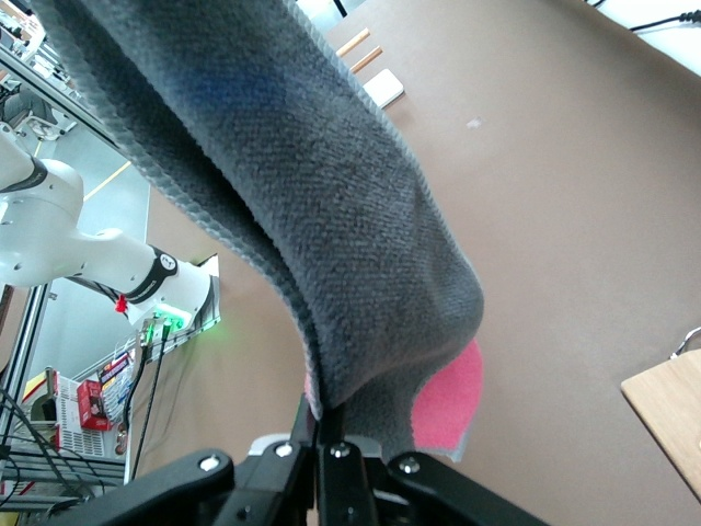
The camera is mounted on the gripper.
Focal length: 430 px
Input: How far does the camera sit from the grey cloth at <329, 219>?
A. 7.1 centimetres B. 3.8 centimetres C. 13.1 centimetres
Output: C.
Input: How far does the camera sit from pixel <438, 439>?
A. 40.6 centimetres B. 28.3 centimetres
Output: B.
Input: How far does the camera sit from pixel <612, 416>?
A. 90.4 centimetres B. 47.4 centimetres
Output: B.
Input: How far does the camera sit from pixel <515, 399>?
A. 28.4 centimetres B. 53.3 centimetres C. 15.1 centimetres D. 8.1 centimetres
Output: B.
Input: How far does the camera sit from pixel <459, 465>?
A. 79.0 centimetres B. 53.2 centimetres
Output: B.
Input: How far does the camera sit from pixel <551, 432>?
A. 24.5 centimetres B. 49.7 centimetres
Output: B.
